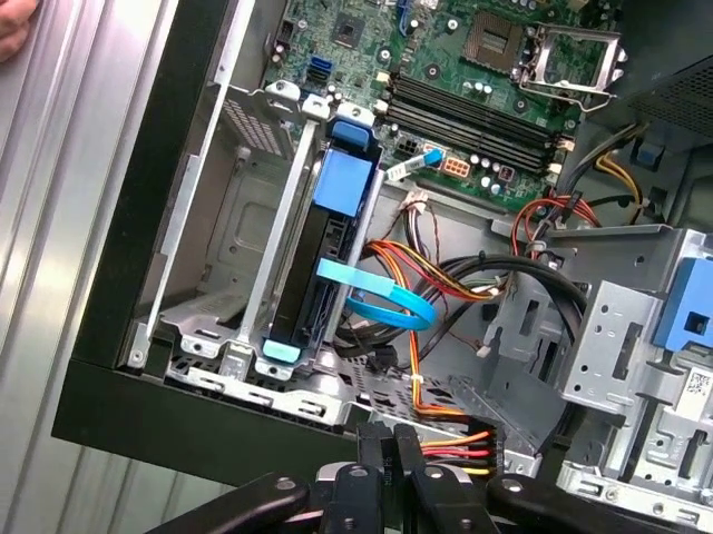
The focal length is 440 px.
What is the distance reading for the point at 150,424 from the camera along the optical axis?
18.6cm

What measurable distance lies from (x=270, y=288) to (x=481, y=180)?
207 mm

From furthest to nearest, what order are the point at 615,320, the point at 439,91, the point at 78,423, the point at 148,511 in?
1. the point at 148,511
2. the point at 439,91
3. the point at 615,320
4. the point at 78,423

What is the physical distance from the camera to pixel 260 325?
20.8 centimetres

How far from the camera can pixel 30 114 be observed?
1.111 feet

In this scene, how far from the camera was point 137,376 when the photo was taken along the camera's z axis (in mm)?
185

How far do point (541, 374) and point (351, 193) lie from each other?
0.838 feet

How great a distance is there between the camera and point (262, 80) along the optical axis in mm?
333

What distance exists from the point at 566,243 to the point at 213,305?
0.245 m

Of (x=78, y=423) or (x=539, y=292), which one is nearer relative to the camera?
(x=78, y=423)

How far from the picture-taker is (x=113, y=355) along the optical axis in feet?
0.600

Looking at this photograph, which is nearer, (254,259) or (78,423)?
(78,423)

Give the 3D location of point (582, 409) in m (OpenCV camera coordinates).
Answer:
(0.117, 0.071, 0.227)

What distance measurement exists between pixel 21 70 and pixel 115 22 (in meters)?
0.080

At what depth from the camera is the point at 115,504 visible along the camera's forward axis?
0.362 m

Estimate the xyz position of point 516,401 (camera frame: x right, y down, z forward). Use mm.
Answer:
(115, 92, 315)

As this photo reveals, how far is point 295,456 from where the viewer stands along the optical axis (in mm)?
191

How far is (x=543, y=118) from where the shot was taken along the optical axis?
34.9cm

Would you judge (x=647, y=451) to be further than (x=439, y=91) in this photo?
No

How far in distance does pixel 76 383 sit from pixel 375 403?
0.133 metres

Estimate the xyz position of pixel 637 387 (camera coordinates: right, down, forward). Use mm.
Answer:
(138, 56, 213)

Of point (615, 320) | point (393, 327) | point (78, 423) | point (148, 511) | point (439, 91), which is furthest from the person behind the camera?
point (148, 511)

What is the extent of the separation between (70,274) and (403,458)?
33.4cm
